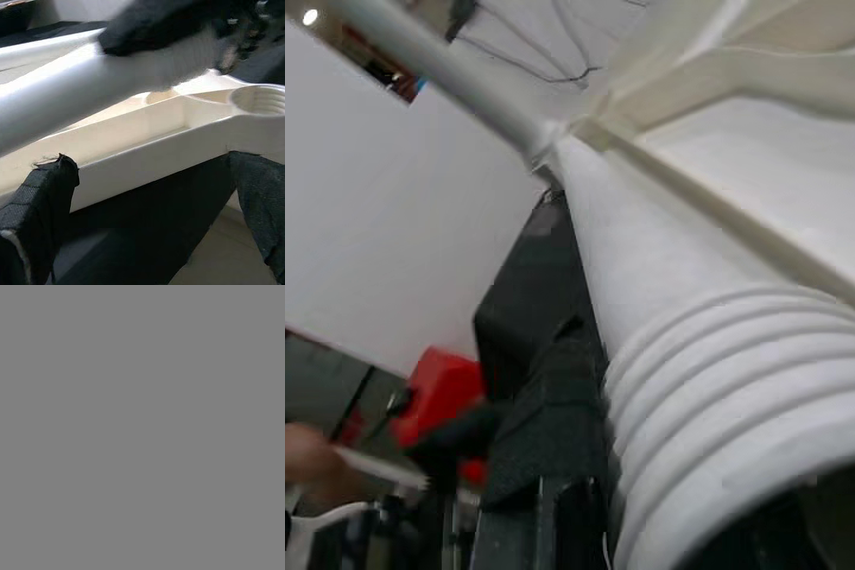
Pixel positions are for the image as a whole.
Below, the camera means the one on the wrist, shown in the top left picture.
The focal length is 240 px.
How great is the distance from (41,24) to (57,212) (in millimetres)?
1011

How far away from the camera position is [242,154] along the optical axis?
3.93 inches

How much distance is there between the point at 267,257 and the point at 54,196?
69 mm

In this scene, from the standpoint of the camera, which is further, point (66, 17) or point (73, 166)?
point (66, 17)

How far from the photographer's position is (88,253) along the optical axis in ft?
0.560

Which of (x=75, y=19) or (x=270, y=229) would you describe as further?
(x=75, y=19)

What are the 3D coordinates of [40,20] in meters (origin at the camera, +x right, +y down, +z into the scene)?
(-0.388, -0.462, 0.901)

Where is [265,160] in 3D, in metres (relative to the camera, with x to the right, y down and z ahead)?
(0.044, 0.006, 0.089)

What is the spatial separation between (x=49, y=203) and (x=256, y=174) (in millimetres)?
70

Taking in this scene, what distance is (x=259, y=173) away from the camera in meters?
0.083

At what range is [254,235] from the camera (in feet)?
0.270

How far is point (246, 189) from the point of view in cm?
9.0

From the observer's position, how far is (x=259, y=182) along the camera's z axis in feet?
0.271

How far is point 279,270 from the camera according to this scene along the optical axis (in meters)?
0.070

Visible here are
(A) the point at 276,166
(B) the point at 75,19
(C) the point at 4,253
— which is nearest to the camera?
(C) the point at 4,253

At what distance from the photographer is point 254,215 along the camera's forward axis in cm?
8.4
